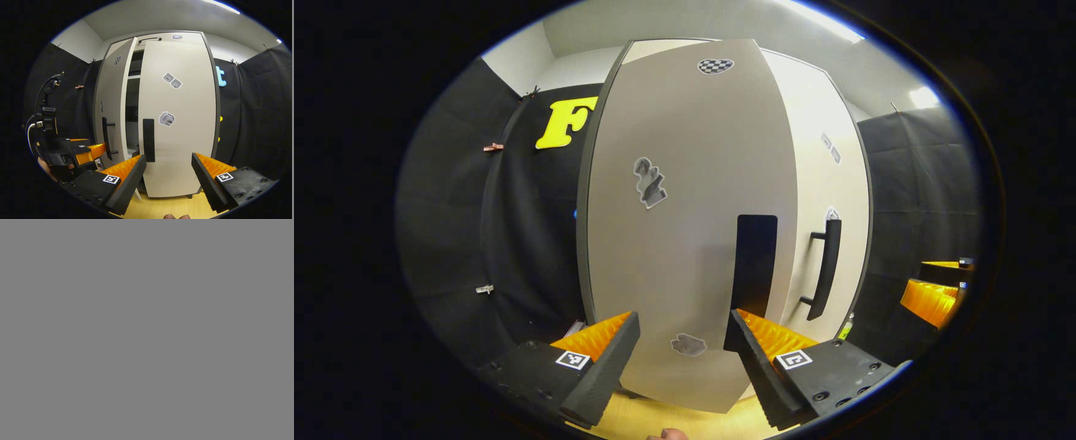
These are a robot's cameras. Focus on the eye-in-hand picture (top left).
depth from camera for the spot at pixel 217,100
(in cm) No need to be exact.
26 centimeters from the camera.

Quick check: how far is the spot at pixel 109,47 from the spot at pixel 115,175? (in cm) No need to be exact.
62 centimeters

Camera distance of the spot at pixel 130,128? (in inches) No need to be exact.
Maybe 27 inches.

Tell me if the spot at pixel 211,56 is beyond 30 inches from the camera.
no

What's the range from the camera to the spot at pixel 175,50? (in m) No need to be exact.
About 0.30 meters from the camera.

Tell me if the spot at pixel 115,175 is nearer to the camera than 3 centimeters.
no

